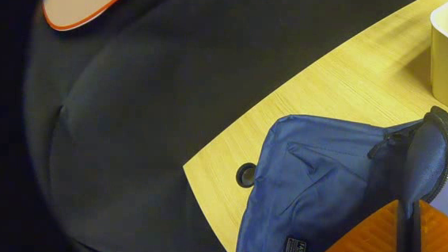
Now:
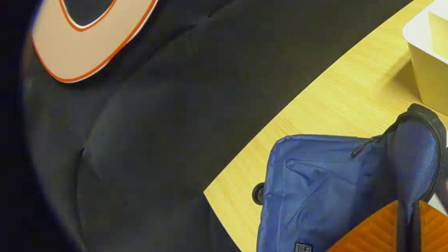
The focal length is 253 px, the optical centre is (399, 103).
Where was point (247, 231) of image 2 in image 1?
[225, 214]
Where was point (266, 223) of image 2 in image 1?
[253, 209]
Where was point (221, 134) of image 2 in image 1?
[212, 106]
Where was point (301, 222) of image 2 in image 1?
[297, 214]
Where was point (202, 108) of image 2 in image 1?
[196, 74]
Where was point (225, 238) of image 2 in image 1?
[200, 220]
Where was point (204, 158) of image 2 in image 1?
[190, 130]
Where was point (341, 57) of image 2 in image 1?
[351, 39]
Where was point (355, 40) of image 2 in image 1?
[368, 24]
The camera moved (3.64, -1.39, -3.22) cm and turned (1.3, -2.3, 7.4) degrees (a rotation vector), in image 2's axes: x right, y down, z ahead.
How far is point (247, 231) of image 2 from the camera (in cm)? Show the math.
Match in image 1: (225, 214)
Lens distortion: too large to triangulate
Depth ~ 39.9 cm
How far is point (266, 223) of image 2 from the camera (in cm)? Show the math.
Match in image 1: (253, 209)
Lens distortion: too large to triangulate
Depth ~ 31.0 cm
